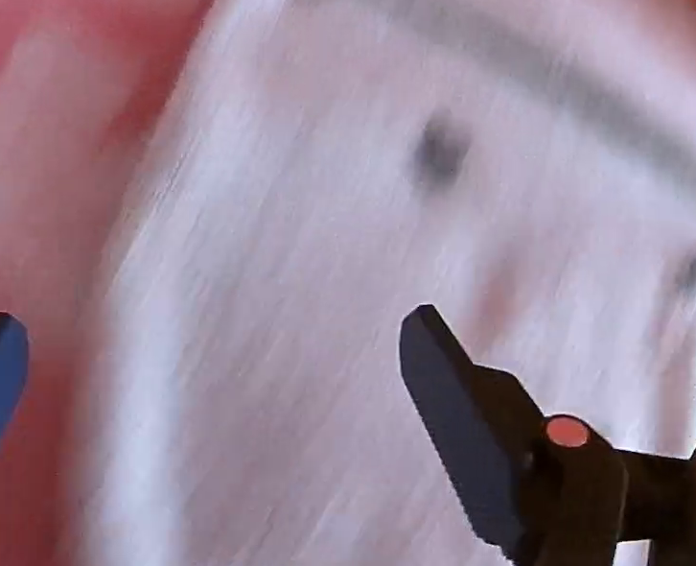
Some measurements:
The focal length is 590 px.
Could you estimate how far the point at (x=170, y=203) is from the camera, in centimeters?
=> ~12.7 cm.
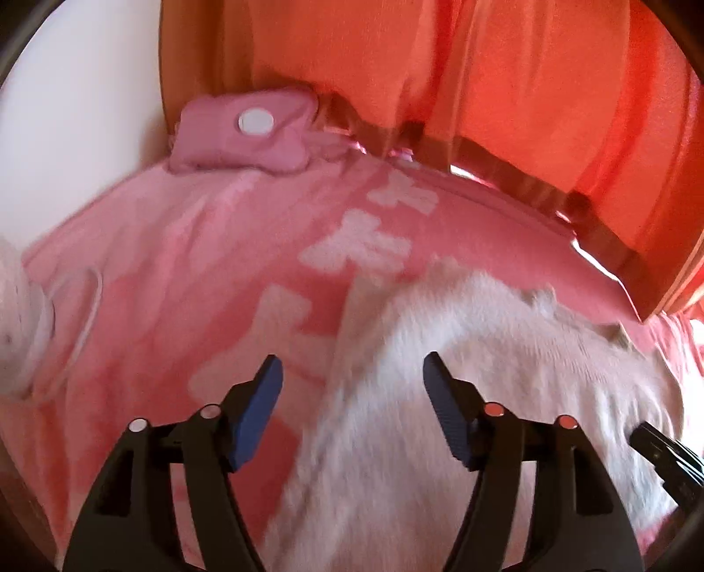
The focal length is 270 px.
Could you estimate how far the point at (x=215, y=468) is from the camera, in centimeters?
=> ~5.1 cm.
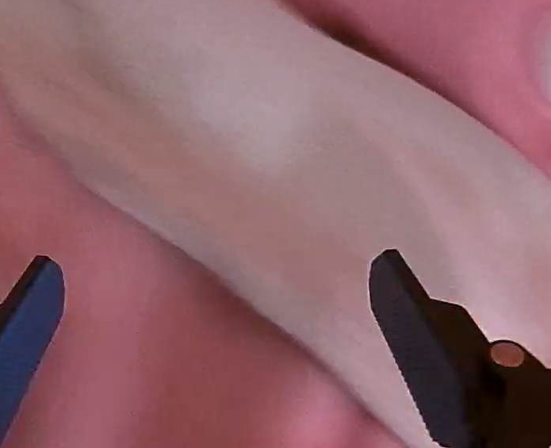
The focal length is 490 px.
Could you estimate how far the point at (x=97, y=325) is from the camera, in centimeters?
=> ~11.7 cm.
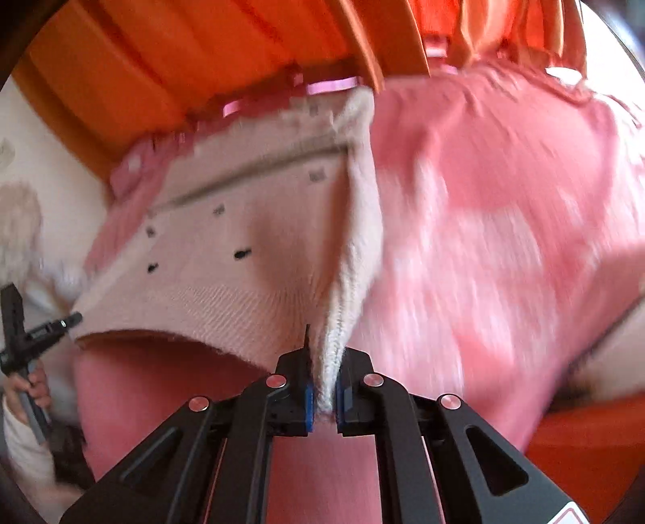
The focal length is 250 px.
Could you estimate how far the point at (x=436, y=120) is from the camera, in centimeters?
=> ~32.3 cm.
